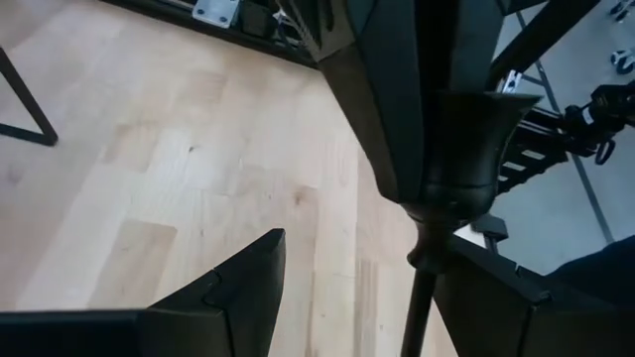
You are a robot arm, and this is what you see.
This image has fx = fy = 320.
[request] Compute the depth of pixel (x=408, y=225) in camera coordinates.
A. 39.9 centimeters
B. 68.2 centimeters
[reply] A
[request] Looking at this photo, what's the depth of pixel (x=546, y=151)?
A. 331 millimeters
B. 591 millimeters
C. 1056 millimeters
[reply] B
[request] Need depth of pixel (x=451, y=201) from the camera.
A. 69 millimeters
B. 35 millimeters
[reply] A
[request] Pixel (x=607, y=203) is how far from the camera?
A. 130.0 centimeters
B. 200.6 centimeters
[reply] B
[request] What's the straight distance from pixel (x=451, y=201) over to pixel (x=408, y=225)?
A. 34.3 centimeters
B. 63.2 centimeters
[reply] A
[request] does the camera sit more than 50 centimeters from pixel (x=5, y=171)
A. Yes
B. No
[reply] B
